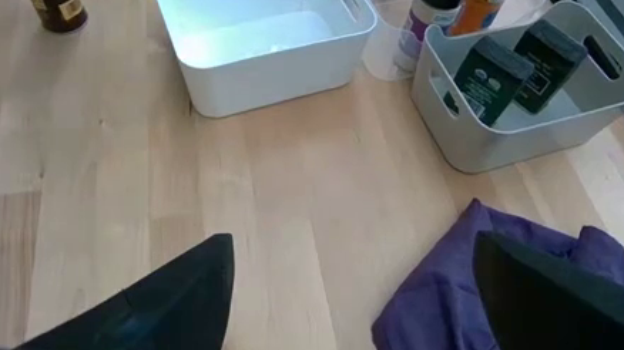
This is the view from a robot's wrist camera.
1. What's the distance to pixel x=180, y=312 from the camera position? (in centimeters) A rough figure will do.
Somewhere near 7 centimeters.
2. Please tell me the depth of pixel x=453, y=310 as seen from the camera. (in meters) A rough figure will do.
Approximately 0.36 meters.
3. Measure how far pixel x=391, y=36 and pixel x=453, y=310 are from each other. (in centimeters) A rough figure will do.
Roughly 30 centimeters.
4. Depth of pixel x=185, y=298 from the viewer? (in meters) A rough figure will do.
Close to 0.08 meters.
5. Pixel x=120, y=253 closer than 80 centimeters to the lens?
Yes
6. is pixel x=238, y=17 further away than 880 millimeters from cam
No
